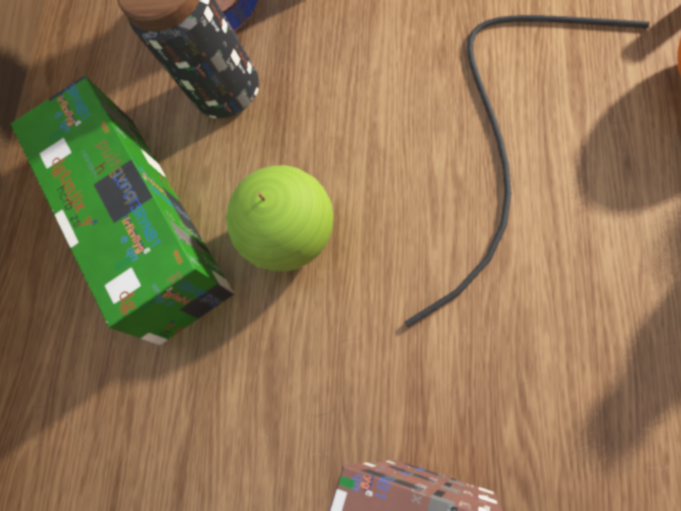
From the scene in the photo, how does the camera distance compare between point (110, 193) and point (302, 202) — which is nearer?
point (302, 202)

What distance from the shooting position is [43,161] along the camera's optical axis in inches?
18.45

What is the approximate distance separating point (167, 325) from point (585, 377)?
0.304 m

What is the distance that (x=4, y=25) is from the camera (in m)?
0.573

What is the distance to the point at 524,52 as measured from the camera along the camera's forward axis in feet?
1.604

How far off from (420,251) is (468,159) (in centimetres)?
8.5

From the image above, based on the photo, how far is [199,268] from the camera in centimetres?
42.3

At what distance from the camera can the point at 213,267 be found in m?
0.467

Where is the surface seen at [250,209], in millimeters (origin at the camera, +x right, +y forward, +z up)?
(-62, 417, 32)

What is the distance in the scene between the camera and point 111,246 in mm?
432

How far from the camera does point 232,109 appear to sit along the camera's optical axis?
0.516 meters

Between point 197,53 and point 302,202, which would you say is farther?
point 197,53

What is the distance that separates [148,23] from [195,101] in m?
0.097

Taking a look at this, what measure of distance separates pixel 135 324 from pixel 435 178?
0.815 feet

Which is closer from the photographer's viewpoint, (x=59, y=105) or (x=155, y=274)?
(x=155, y=274)

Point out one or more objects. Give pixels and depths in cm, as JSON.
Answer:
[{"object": "box", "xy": [119, 215], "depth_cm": 43.8}]

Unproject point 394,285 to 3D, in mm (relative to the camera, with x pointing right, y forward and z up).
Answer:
(41, 451, -23)

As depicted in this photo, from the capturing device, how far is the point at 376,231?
46.8cm
